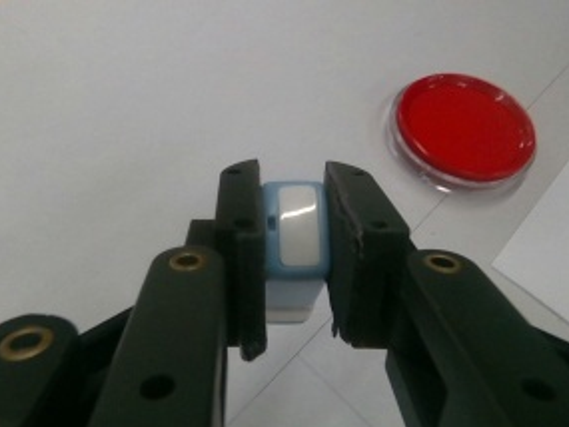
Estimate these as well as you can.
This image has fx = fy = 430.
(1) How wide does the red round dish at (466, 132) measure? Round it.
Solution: 8 centimetres
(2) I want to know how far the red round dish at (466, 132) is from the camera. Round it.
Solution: 23 centimetres
